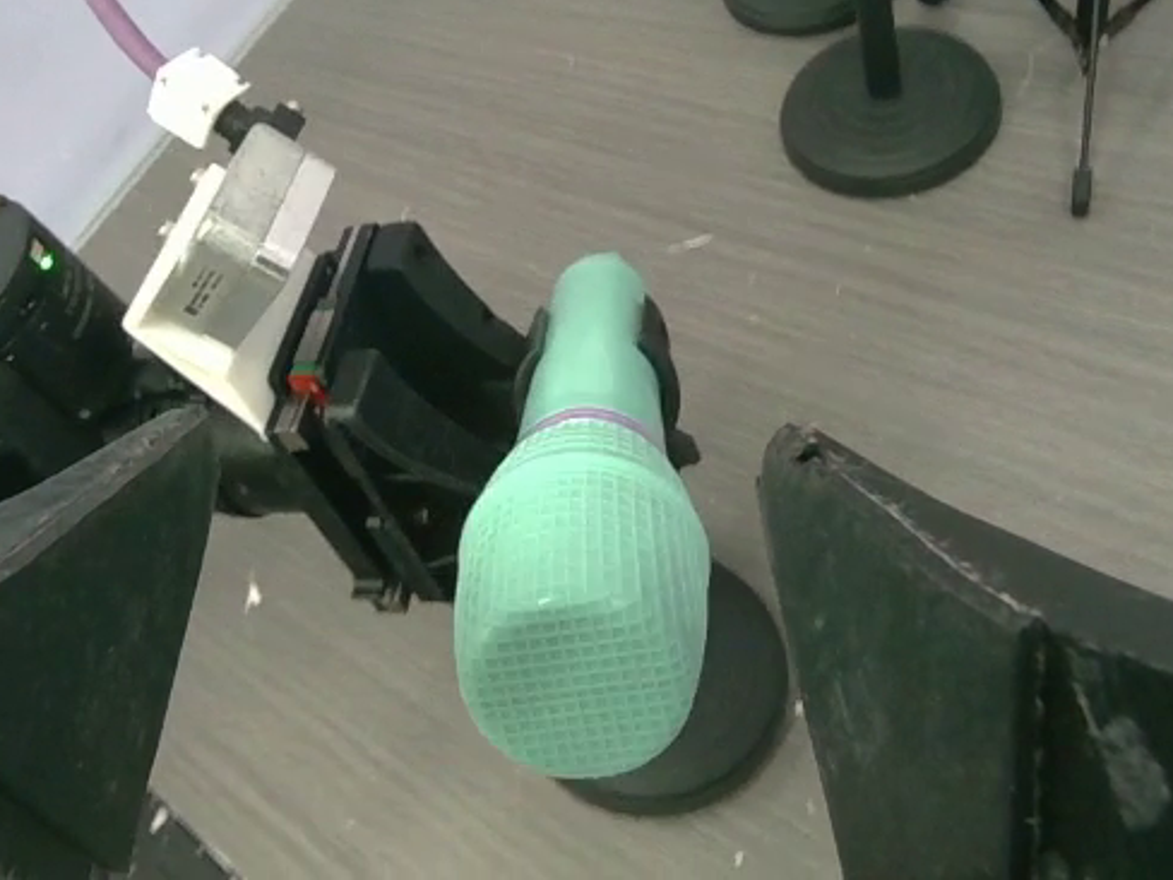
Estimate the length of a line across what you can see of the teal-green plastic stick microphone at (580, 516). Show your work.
True span: about 3.9 cm
Opposite edges: (473, 509), (701, 524)
Span in pixels = sqrt((701 - 473)^2 + (524 - 509)^2) = 228 px
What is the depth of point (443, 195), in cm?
63.9
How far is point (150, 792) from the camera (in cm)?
49.2
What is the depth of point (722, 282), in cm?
52.9
